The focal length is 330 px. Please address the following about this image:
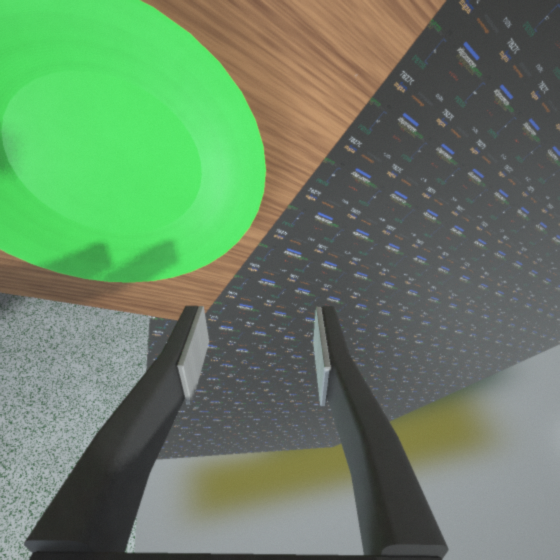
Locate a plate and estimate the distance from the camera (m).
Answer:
(119,143), 0.256 m

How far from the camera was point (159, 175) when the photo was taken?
283 millimetres

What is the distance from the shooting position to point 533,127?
4.148ft

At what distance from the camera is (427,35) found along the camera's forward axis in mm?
945

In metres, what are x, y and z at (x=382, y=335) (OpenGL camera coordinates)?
(0.783, -0.424, -2.503)

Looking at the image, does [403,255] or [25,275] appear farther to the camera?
[403,255]

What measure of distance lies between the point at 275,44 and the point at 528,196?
71.40 inches

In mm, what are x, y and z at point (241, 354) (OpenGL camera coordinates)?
(-271, -525, -2308)

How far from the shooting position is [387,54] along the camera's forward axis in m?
0.24

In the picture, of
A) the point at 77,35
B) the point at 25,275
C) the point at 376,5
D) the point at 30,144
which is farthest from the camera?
the point at 25,275

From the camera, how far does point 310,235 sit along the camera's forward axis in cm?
150.0

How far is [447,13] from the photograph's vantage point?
0.91 m

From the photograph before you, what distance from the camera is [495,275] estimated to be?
2107 mm

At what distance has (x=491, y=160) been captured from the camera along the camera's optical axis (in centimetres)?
135.4

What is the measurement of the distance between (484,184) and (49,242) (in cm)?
165.2

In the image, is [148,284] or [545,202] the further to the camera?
[545,202]

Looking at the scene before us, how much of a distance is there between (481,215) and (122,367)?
169.3cm

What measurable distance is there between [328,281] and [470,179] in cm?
81.2
